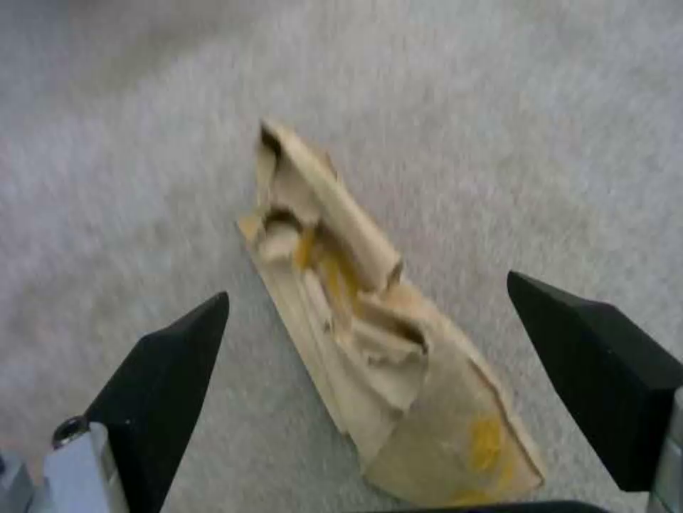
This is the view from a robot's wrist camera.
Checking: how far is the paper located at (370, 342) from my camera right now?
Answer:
Looks like 15.3 centimetres.
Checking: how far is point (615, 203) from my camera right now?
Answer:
Looks like 25.2 centimetres.
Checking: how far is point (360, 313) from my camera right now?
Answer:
Looks like 16.0 centimetres.
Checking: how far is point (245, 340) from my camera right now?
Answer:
Looks like 20.9 centimetres.
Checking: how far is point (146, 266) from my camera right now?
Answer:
Looks like 23.1 centimetres.
